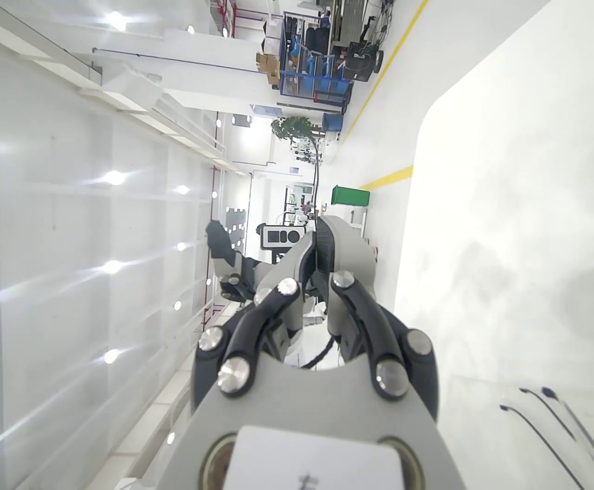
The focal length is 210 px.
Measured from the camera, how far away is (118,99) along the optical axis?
3784 millimetres

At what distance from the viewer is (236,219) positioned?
7177mm

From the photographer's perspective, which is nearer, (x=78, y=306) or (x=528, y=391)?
(x=528, y=391)

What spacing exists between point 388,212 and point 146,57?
18.441ft

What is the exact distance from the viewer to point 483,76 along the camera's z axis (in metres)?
0.267

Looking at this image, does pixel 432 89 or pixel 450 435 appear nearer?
pixel 450 435

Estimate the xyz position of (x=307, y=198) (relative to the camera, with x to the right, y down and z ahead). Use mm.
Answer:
(-216, -946, 6508)

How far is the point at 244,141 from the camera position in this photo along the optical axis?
22.471 ft

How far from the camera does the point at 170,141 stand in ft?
16.834

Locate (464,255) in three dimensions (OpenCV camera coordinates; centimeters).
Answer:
(19.0, 3.4, 26.2)

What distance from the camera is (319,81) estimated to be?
4.170 meters

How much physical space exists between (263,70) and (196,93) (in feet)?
4.967

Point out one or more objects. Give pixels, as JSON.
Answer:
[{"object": "tie", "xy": [315, 175]}]

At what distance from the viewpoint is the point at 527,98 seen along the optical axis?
0.682ft

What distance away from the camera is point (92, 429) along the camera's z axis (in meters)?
3.436

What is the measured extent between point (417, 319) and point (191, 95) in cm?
581.8

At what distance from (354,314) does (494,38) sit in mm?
1682

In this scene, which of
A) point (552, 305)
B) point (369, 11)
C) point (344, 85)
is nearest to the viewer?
point (552, 305)
